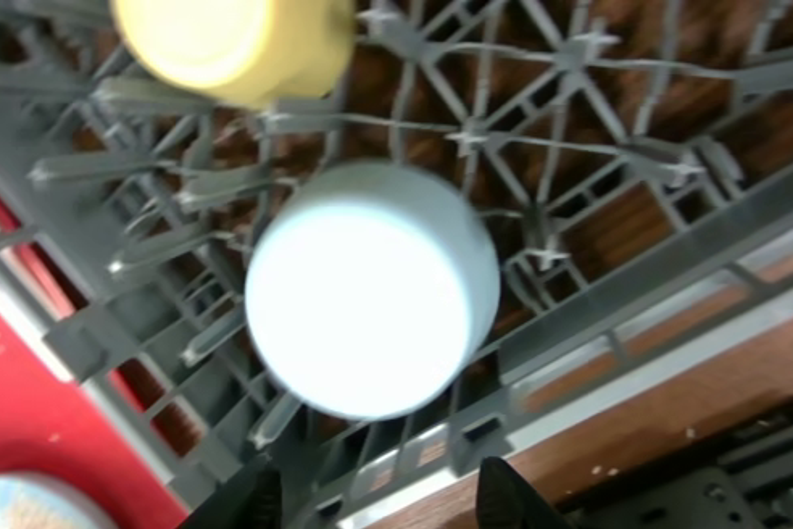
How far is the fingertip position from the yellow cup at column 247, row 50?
about 14.5 cm
